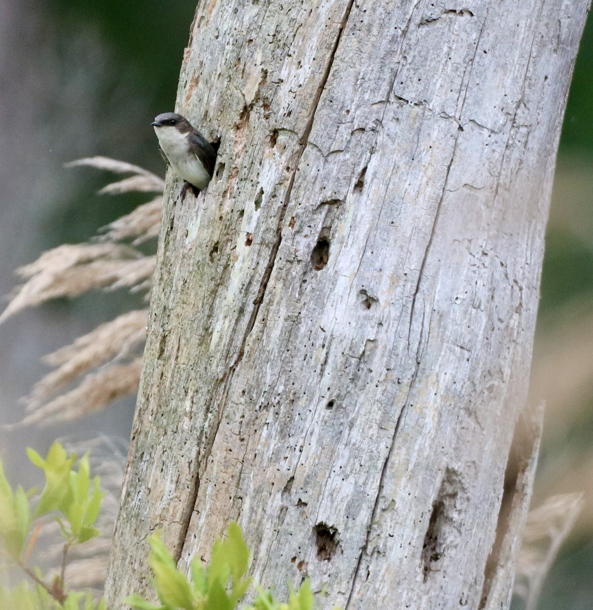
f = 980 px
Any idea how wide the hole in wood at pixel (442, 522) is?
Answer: Something like 2.6 cm.
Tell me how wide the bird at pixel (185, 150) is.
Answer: Close to 4.3 cm.
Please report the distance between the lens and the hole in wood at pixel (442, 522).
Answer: That's 84.4 cm.
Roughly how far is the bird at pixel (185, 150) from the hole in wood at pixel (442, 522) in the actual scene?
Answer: Around 41.8 cm.
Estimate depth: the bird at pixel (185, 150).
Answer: 93.7 cm.
